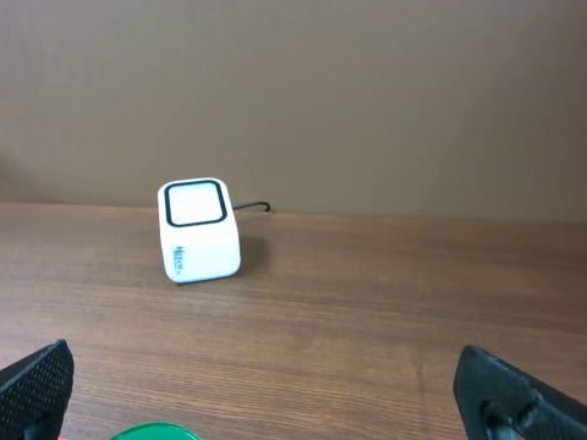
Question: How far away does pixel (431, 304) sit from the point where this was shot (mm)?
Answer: 439

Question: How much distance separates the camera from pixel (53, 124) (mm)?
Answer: 629

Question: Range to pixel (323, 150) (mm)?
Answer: 607

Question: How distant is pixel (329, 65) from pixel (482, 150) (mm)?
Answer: 250

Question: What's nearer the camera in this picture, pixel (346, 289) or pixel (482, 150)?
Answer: pixel (346, 289)

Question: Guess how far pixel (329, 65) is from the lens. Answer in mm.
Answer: 551

